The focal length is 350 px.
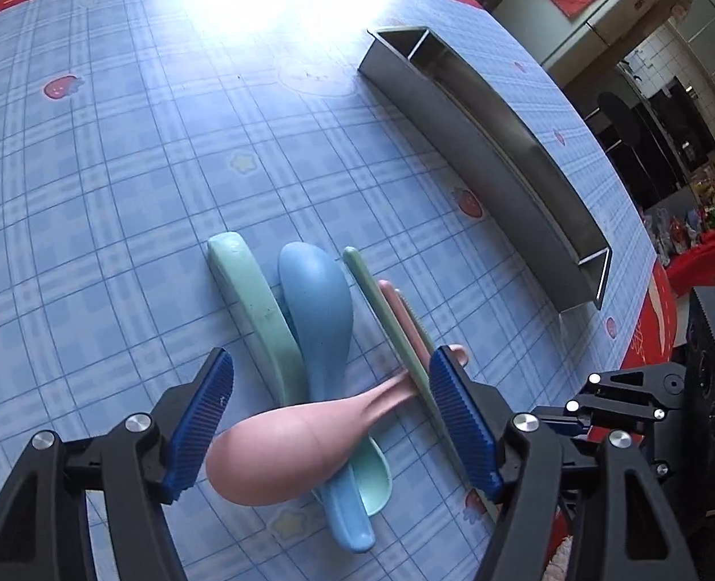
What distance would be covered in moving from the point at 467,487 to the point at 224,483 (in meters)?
0.147

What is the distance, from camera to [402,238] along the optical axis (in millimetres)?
217

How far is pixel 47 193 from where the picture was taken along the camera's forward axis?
126 millimetres

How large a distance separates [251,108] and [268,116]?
13 millimetres

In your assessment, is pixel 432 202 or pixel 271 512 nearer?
pixel 271 512

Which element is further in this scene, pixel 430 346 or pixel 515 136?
pixel 515 136

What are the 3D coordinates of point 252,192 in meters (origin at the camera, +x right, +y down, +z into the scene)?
(-0.057, -0.054, 0.181)

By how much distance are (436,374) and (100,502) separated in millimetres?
152

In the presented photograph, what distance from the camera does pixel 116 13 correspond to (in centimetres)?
17.0

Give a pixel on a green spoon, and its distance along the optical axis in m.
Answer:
[249,299], 0.144 m

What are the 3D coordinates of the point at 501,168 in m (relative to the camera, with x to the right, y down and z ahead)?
(0.106, -0.087, 0.230)

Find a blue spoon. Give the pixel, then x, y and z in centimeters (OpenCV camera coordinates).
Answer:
[317,299], at (-1.7, 0.4, 15.2)

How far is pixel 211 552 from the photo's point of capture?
117 millimetres

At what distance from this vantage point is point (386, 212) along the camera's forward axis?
21.7 centimetres

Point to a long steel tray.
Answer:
[492, 156]

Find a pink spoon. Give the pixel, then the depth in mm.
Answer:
[274,453], 113 mm

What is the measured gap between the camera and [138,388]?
128 mm

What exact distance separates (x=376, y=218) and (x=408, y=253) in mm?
29

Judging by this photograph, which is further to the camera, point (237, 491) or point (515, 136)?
point (515, 136)

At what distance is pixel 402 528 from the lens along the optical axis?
159 millimetres

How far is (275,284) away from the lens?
6.76 inches
